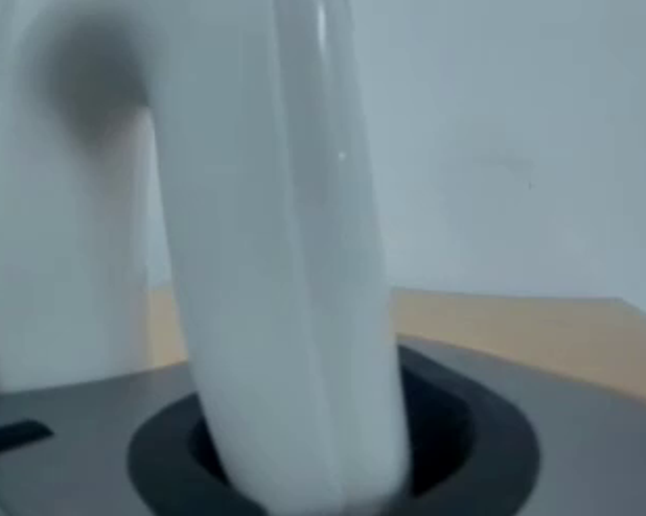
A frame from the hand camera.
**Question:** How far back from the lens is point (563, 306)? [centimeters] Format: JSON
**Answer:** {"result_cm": 58.2}

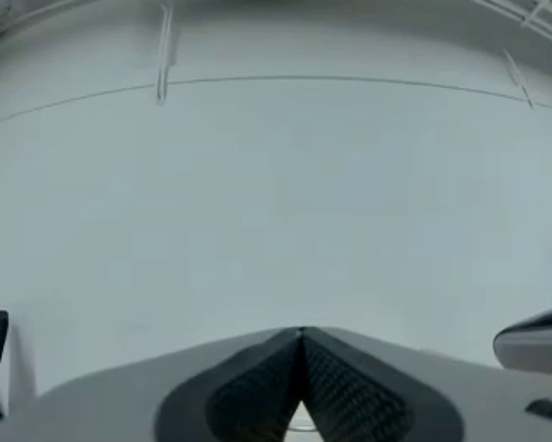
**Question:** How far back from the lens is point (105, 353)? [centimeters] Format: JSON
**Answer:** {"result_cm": 83.8}

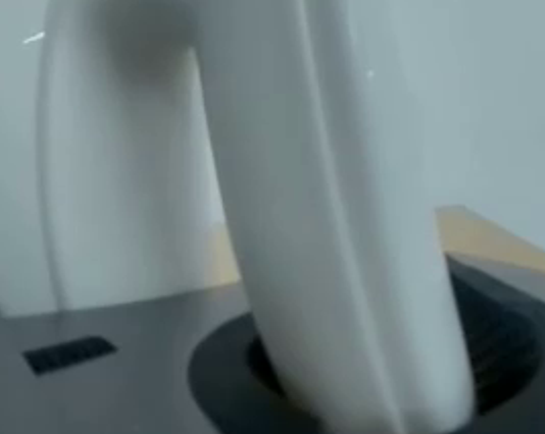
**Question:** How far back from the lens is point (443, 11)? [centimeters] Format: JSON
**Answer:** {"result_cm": 60.1}

